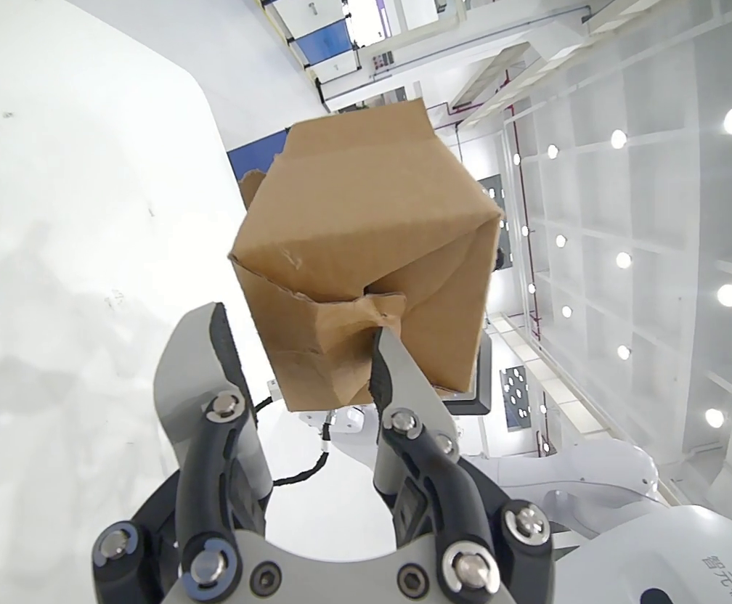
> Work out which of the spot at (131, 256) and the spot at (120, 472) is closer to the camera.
spot at (120, 472)
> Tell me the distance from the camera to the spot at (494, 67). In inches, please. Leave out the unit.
252
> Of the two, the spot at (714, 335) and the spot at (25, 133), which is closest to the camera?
spot at (25, 133)
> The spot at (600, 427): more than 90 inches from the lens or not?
Yes
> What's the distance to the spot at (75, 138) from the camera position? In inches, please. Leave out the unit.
12
